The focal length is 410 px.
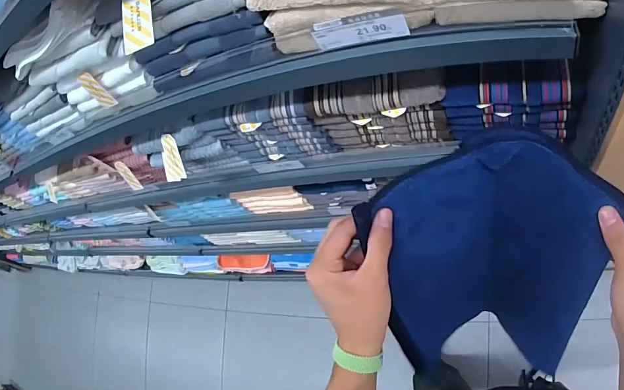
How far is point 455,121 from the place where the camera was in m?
0.533

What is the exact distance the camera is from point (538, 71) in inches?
17.25

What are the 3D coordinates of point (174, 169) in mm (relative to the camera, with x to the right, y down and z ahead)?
(-253, -49, 706)

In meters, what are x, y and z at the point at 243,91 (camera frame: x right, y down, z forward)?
(-0.104, -0.147, 0.570)

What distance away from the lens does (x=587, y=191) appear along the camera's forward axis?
0.957 feet

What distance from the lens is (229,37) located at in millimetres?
445

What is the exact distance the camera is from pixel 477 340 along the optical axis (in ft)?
4.126

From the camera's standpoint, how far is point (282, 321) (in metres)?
1.655

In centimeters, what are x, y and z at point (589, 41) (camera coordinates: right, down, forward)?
(29.3, -18.5, 35.4)

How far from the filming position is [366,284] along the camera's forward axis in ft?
1.122

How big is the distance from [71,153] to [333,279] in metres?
0.704

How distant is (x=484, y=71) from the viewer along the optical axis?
0.473 metres

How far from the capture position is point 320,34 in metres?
0.412

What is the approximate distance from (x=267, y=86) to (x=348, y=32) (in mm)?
188
